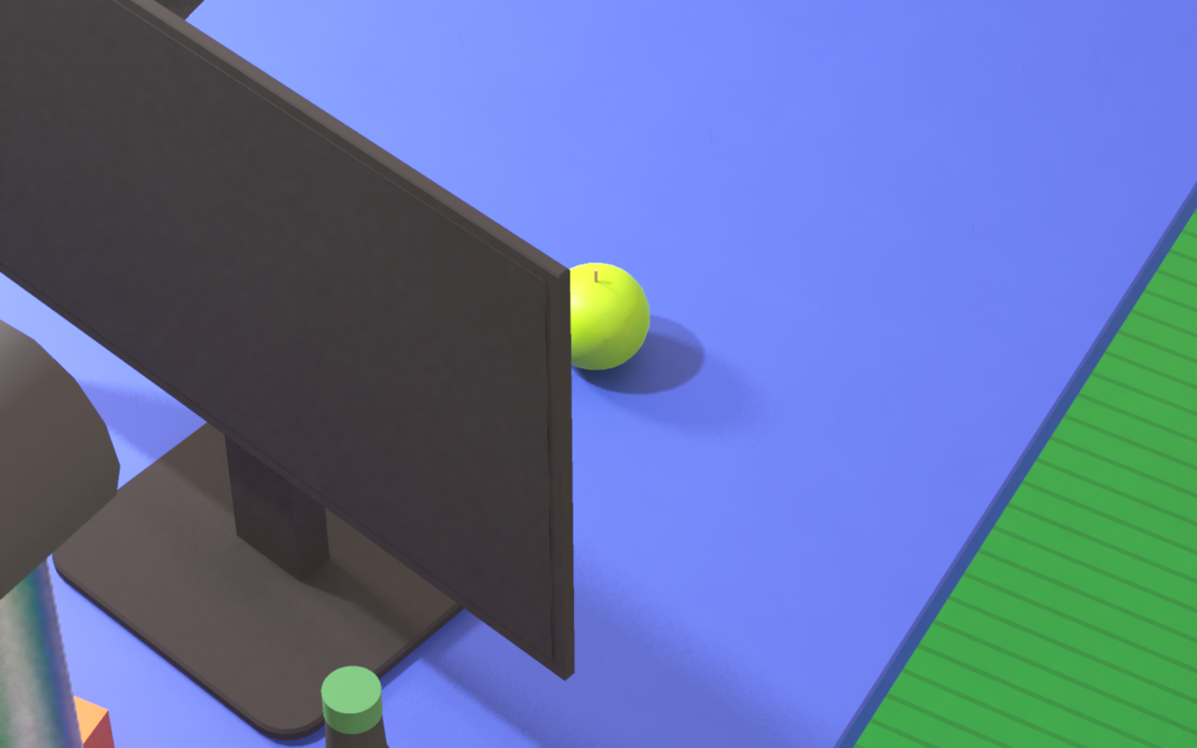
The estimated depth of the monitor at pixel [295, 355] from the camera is 1.85 metres.
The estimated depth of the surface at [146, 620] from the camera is 2.01 metres.
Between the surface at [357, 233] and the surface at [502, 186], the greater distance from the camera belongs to the surface at [502, 186].
